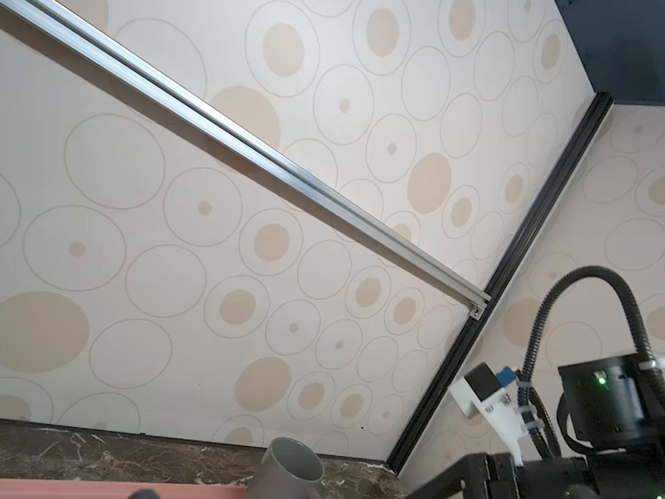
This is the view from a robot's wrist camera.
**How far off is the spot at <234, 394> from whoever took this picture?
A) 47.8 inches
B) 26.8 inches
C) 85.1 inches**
B) 26.8 inches

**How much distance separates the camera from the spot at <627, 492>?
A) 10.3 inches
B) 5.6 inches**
A) 10.3 inches

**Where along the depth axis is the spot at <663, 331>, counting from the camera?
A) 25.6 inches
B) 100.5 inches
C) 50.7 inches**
A) 25.6 inches

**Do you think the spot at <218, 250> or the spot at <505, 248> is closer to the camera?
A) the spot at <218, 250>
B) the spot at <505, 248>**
A) the spot at <218, 250>

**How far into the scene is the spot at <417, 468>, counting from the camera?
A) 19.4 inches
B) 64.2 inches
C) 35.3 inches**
C) 35.3 inches

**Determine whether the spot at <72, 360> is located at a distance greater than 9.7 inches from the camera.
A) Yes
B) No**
A) Yes

